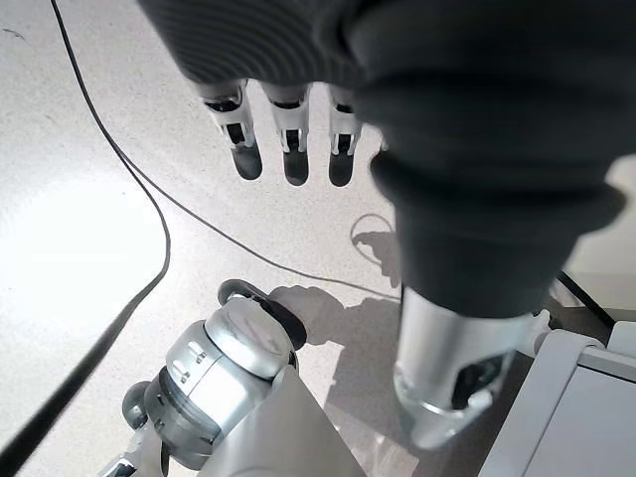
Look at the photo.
Let me know the depth of pixel column 530, row 423.
Answer:
Approx. 513 mm.
Report the point-to-point distance between pixel column 530, row 423 and pixel column 453, row 452.
Answer:
Approx. 176 mm.
Depth to pixel column 518, row 457, please.
Answer:
Approx. 496 mm.
Need the closer of pixel column 83, row 238 and pixel column 453, row 452 to the camera.
Answer:
Pixel column 83, row 238.
